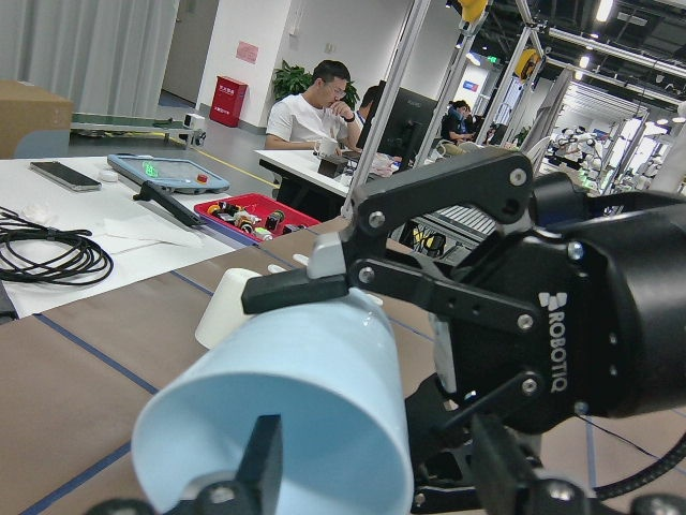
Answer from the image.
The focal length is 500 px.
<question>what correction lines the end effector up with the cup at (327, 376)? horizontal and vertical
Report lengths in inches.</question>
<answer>0.7 inches to the left, 1.2 inches up</answer>
